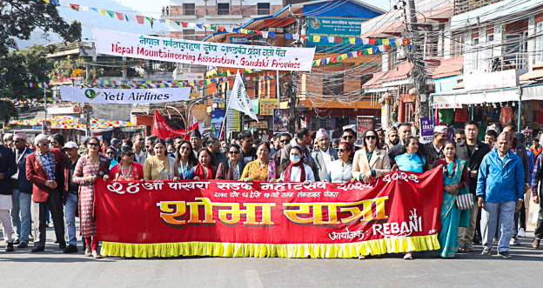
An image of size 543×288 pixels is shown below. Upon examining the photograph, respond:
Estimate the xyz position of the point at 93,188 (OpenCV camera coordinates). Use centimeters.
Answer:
(-258, 64, 868)

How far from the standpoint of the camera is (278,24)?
44660 millimetres

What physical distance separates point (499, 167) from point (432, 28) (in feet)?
71.0

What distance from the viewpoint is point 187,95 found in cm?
1899

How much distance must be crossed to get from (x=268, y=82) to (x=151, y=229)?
3735 cm

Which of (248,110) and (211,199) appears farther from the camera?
(248,110)

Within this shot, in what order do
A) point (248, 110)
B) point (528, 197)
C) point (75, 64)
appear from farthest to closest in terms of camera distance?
point (75, 64), point (248, 110), point (528, 197)

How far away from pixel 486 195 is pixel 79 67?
5227 cm

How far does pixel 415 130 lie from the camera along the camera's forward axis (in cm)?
2225

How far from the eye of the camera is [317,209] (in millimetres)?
8546

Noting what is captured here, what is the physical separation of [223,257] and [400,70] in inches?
963

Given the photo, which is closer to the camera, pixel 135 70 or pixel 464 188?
pixel 464 188

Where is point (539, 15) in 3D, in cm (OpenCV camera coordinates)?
(931, -448, 2138)

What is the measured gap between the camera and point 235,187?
8.65m

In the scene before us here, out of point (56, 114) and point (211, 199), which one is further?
point (56, 114)

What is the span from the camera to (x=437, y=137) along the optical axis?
30.5 ft

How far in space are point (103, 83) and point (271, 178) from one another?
1668 cm

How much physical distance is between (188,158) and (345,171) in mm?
2471

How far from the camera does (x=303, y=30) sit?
32395mm

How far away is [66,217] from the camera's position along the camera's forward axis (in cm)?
916

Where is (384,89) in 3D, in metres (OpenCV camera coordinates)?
(5.88, -2.86, 31.80)

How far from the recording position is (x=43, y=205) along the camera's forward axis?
9252mm

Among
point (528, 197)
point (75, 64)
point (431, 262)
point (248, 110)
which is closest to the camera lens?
point (431, 262)
